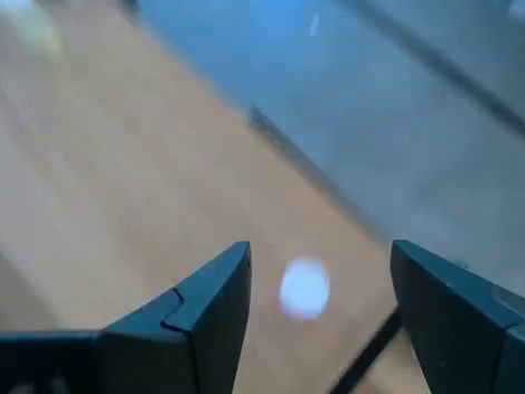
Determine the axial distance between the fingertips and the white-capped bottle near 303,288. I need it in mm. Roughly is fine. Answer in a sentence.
Moving straight along its axis, the tool tip reaches the level of the white-capped bottle near 303,288 after 127 mm.
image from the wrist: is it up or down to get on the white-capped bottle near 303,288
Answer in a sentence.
Seen from the hand camera, aiming at the white-capped bottle near 303,288 calls for a shift down.
